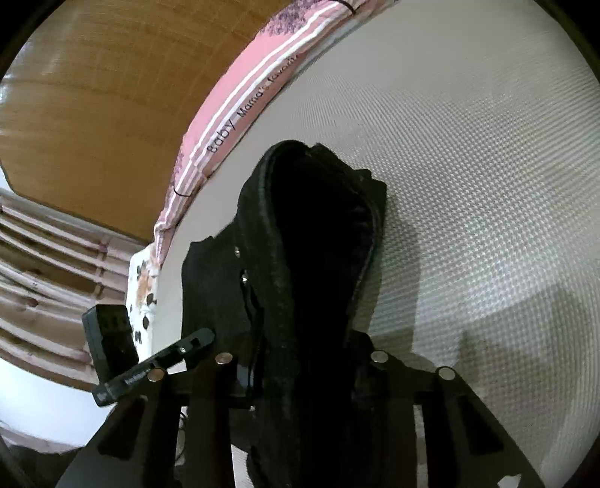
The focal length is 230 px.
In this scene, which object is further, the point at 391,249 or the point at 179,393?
the point at 391,249

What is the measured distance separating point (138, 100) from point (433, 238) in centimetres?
76.5

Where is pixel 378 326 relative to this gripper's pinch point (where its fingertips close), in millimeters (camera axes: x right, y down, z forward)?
(45, 4, -6)

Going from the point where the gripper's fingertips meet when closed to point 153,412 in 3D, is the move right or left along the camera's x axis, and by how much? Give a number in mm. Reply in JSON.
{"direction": "left", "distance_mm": 46}

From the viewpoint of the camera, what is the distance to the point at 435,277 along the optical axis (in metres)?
0.105

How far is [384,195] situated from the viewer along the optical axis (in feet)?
0.450

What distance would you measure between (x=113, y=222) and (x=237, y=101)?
3.761 ft

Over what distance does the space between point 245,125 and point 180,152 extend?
22.4 cm

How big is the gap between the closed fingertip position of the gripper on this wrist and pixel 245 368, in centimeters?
5.7

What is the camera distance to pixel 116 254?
105.1cm

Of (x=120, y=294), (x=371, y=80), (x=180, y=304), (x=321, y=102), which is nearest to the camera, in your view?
(x=371, y=80)

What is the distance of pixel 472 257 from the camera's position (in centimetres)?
9.1

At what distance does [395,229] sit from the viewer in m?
0.131

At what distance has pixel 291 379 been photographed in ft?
0.244

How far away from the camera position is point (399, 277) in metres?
0.121

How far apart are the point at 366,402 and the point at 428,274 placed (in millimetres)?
76

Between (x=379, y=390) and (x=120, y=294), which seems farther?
(x=120, y=294)

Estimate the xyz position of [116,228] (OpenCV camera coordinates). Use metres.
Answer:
(-1.074, -0.163, 1.050)

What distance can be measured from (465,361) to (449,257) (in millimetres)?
53

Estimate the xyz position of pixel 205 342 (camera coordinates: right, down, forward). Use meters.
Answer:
(-0.103, 0.096, 0.230)

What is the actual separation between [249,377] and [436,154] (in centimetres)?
15.6

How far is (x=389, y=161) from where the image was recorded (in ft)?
0.473

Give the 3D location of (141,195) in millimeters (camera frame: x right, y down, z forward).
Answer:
(-697, -267, 833)

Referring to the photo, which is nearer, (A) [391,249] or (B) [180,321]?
(A) [391,249]

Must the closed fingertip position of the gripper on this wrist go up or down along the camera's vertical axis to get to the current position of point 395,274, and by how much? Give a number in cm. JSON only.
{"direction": "up", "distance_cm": 2.6}

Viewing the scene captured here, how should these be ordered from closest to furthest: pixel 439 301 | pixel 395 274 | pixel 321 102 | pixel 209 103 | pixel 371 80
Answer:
pixel 439 301
pixel 395 274
pixel 371 80
pixel 321 102
pixel 209 103

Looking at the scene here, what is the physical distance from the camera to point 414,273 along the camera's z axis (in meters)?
0.115
